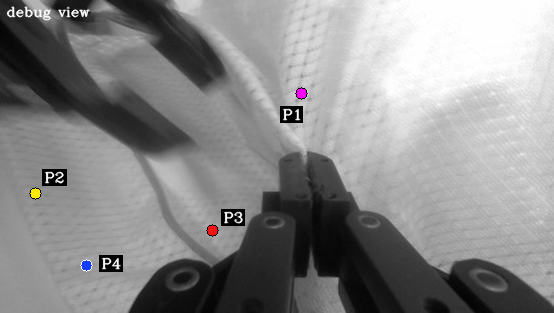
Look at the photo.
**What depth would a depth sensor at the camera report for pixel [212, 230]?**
about 18.6cm

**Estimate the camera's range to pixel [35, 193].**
about 17.9cm

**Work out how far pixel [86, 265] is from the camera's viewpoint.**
about 16.7cm

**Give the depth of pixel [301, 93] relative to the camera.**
about 15.8cm

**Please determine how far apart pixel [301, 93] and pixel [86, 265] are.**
about 16.1cm

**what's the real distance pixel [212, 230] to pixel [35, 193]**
about 11.4cm

